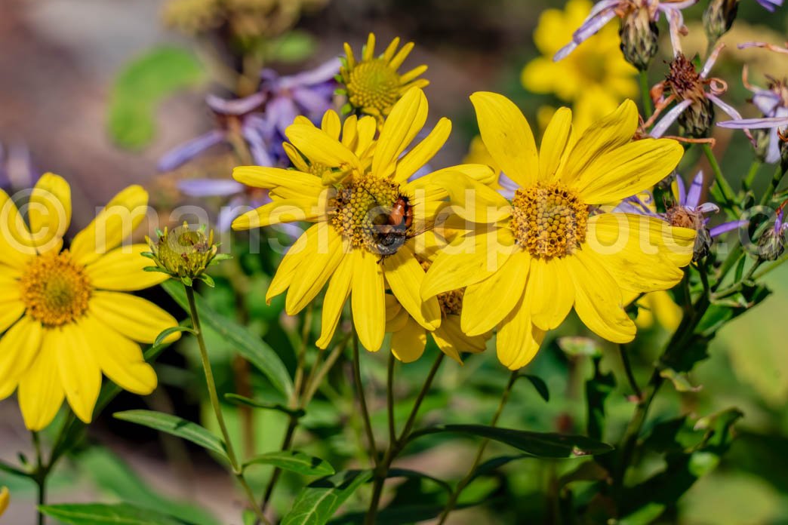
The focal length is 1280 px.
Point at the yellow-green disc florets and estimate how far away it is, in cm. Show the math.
Position in the image: (185, 253)
Edge pixels: (145, 253), (228, 257)
Apparent size = sqrt((228 - 145)^2 + (257 - 253)^2) = 83 px
True size ≈ 1.4 cm
Depth = focal length * true size / apparent size = 1280 * 1.4 / 83 = 21.6 cm
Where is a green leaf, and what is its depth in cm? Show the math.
Position in the image: (526, 441)
Edge pixels: (412, 434), (610, 450)
Apparent size = sqrt((610 - 412)^2 + (450 - 434)^2) = 199 px
True size ≈ 3.5 cm
Depth = focal length * true size / apparent size = 1280 * 3.5 / 199 = 22.5 cm
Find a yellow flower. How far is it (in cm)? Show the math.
Position in the image: (557, 231)
Edge pixels: (472, 334), (635, 108)
Apparent size = sqrt((635 - 472)^2 + (334 - 108)^2) = 279 px
True size ≈ 4.6 cm
Depth = focal length * true size / apparent size = 1280 * 4.6 / 279 = 21.1 cm
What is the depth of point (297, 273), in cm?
20.9
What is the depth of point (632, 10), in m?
0.243
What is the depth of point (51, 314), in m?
0.227
